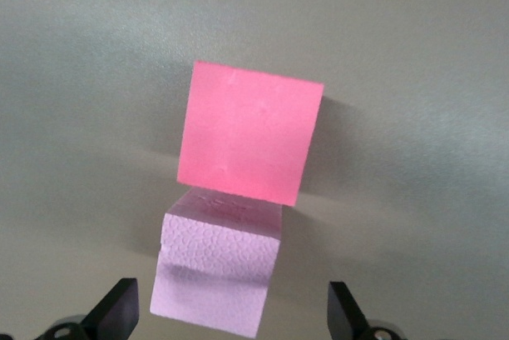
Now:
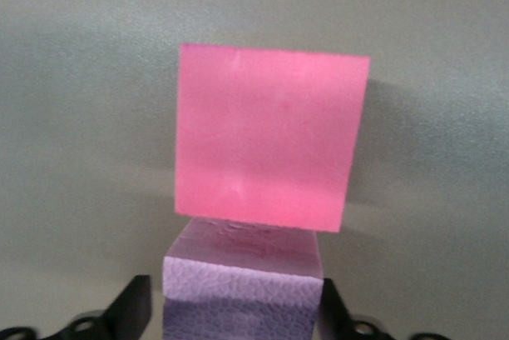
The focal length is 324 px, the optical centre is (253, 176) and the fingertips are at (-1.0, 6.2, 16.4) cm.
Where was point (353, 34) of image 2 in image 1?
[324, 64]
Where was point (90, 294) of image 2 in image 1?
[89, 255]
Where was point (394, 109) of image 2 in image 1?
[351, 124]
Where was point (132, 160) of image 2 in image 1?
[141, 144]
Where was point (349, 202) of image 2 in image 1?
[310, 193]
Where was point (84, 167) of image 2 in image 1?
[100, 146]
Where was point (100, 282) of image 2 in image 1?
[100, 244]
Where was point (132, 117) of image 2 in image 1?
[145, 109]
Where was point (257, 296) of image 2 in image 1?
[231, 249]
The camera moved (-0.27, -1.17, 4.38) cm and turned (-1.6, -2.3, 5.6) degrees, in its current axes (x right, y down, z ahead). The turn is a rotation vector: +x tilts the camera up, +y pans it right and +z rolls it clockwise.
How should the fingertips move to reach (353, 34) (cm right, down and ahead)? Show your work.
Same point in image 1: (324, 64)
Lens distortion: small
Corrected for the turn = (324, 64) rotated by (1.6, 2.3, -5.6) degrees = (327, 46)
Disparity in x = 327 - 353 = -26 px
Pixels from centre = 327 - 253 = 74 px
Depth = (focal length × move right - pixels from centre × move ahead) / disparity = (324 × (-0.27) - 74 × 4.38) / (-26) = (-87.48 - 324.12) / (-26) = -411.6 / (-26) = 15.8 cm
Right of the camera = (x - centre x) × depth / focal length = (353 - 253) × 15.8 / 324 = 4.9 cm
Down from the camera = (y - centre y) × depth / focal length = (34 - 176) × 15.8 / 324 = -6.9 cm
Offset = (right, down, depth) - fingertips = (4.9, -6.9, 15.8) - (-1.0, 6.2, 16.4) = (5.9, -13.1, -0.6) cm
If I closed now, would that point be between the fingertips? no
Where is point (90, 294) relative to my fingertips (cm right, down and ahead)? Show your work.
Same point in image 1: (89, 255)
Lens distortion: small
Corrected for the turn = (89, 255) rotated by (1.6, 2.3, -5.6) degrees = (114, 259)
Disparity in y = 259 - 294 = -35 px
Pixels from centre = 259 - 176 = 83 px
Depth = (focal length × move down - pixels from centre × move ahead) / disparity = (324 × (-1.17) - 83 × 4.38) / (-35) = (-379.08 - 363.54) / (-35) = -742.62 / (-35) = 21.2 cm
Right of the camera ≈ -10.8 cm
Down from the camera ≈ 7.8 cm
Offset = (right, down, depth) - fingertips = (-10.8, 7.8, 21.2) - (-1.0, 6.2, 16.4) = (-9.8, 1.6, 4.8) cm
If I closed now, would that point be between the fingertips? no
